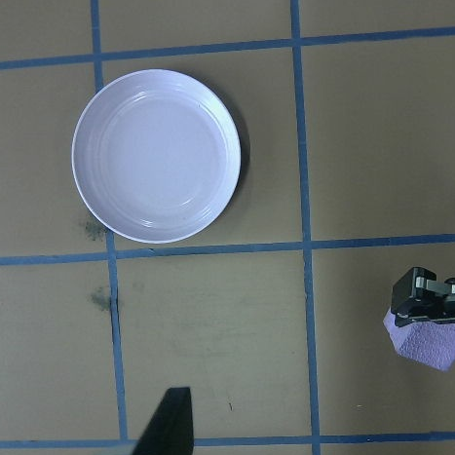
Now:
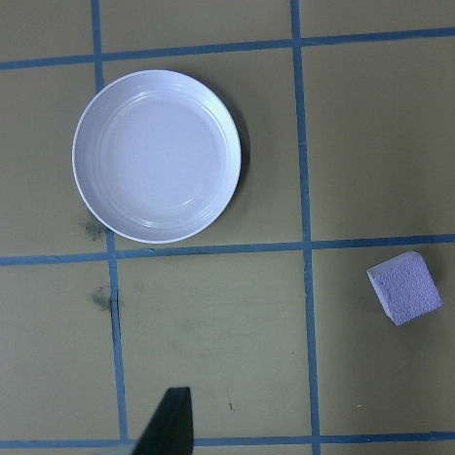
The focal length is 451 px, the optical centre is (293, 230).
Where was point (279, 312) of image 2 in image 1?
[278, 312]
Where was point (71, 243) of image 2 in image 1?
[71, 243]
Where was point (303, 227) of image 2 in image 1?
[303, 227]
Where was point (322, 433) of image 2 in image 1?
[321, 433]
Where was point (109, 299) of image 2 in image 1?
[109, 299]
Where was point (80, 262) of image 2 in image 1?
[79, 262]
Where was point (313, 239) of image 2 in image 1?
[313, 239]
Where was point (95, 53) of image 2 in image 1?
[95, 52]
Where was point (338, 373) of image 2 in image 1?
[338, 373]
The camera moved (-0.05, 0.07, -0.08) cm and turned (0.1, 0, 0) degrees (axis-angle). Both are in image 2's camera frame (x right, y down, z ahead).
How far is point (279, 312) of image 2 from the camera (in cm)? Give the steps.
In image 1: (278, 312)
Lens distortion: small
Without the rotation = (278, 312) rotated by (-0.1, 0, 0) degrees = (278, 313)
Shift in x = 278 - 279 = -1 px, too small to triangulate
Depth by eye ≈ 54.5 cm
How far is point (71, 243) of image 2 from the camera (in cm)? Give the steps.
In image 1: (71, 243)
Lens distortion: small
Without the rotation = (71, 243) rotated by (-0.1, 0, 0) degrees = (71, 244)
Shift in y = 244 - 243 = 1 px, too small to triangulate
Depth by eye ≈ 55.6 cm
